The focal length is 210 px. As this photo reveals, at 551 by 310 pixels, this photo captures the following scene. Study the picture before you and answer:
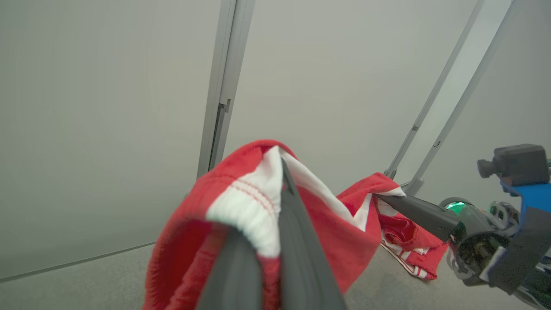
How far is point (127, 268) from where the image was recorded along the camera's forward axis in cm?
25.8

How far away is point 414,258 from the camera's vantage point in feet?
1.212

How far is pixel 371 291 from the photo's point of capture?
0.972 ft

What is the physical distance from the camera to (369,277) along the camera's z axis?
12.45 inches

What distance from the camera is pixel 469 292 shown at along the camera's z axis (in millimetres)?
347

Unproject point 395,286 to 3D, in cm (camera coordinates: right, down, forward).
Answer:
(18.5, 21.1, 31.5)

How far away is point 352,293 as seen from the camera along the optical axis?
0.938ft

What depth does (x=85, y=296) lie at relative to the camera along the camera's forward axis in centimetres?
21.5

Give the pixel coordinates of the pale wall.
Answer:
(108, 108)

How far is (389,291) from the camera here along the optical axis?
0.303 meters

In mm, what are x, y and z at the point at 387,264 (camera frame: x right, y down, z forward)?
(192, 197, 352)
